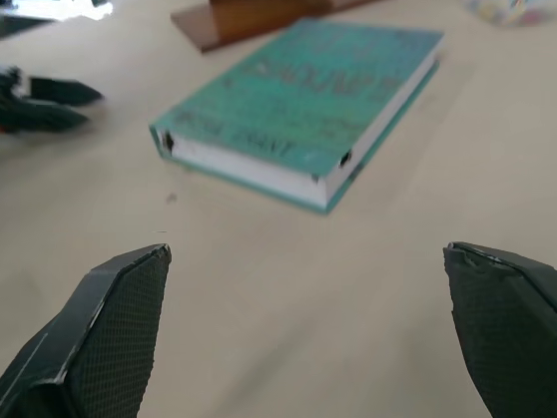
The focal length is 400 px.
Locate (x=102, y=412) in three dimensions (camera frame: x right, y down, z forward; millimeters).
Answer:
(-29, 33, 62)

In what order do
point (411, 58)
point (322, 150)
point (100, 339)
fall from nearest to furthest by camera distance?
point (100, 339) < point (322, 150) < point (411, 58)

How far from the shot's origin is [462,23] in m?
0.46

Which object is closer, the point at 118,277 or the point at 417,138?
the point at 118,277

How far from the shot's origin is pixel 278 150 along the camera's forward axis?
0.896ft

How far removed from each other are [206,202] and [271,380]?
15.3 centimetres

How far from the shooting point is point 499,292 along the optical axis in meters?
0.08

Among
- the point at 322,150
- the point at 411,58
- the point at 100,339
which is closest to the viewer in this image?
the point at 100,339

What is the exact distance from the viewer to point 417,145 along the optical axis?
306 mm

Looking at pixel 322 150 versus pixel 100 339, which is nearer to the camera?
pixel 100 339

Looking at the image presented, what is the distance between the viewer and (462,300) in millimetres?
91

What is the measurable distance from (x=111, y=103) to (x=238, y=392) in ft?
1.19

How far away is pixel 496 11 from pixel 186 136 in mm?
380

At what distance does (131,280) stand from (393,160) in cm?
25.4

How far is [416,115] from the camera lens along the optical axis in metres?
0.34

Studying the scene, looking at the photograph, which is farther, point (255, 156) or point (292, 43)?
point (292, 43)

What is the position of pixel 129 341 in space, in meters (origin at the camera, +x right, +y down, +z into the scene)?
(-0.028, 0.025, 0.073)

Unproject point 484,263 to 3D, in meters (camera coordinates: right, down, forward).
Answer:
(0.043, 0.012, 0.082)

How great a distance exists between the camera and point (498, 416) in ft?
0.24

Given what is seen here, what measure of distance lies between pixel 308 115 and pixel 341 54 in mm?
111

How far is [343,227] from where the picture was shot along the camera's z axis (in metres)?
0.25

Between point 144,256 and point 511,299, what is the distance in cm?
7.6

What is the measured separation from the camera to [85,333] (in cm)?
6.0
